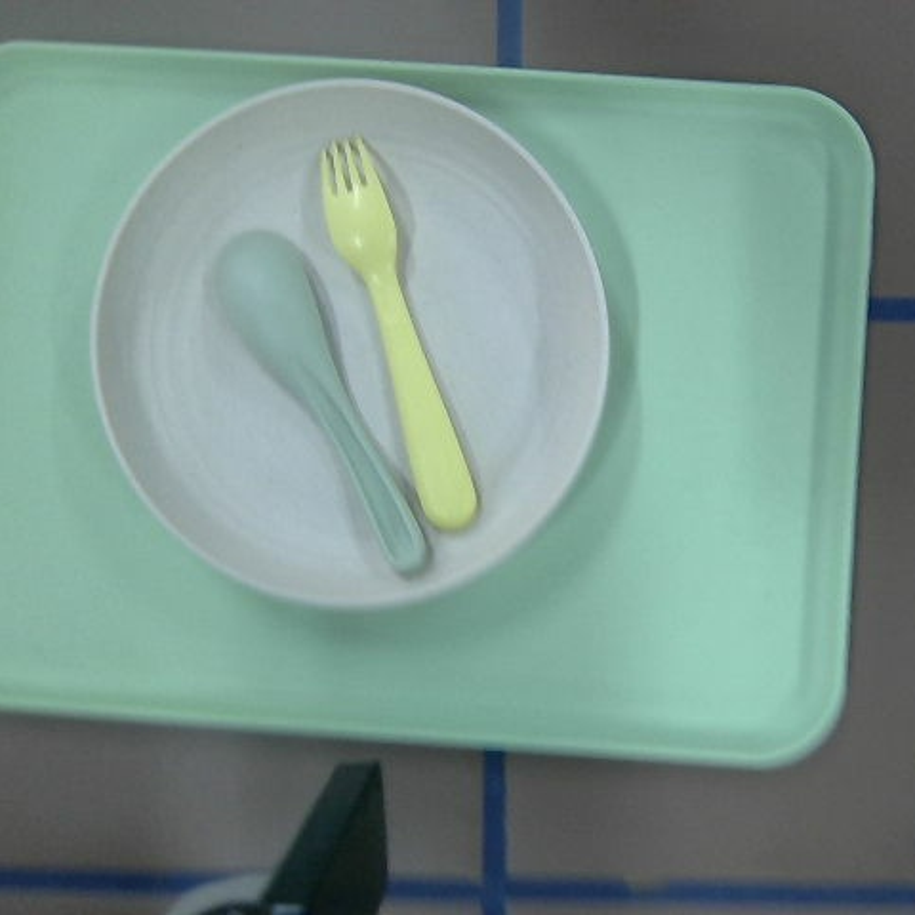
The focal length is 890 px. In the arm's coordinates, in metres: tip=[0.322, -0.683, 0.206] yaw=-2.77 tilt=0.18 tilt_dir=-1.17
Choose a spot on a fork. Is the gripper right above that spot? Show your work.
Fork: at (359, 218)
Where the gripper would land: (620, 638)
Error right in the image: about -0.099 m
Error up in the image: about 0.170 m
Image right, in the arm's axes = (cos(yaw), sin(yaw)) = (cos(-2.77), sin(-2.77)) = (-0.932, -0.363)
Image up, in the arm's axes = (-sin(yaw), cos(yaw)) = (0.363, -0.932)
Move = error right * image right + error up * image up = -0.099 * (-0.932, -0.363) + 0.170 * (0.363, -0.932) = (0.154, -0.123) m
New position = tip + move = (0.322, -0.683) + (0.154, -0.123) = (0.476, -0.806) m
Distance to move = sqrt(0.154^2 + (-0.123)^2) = 0.197 m
Lined up (within 0.02 m)? 0.197 >= 0.02, so no
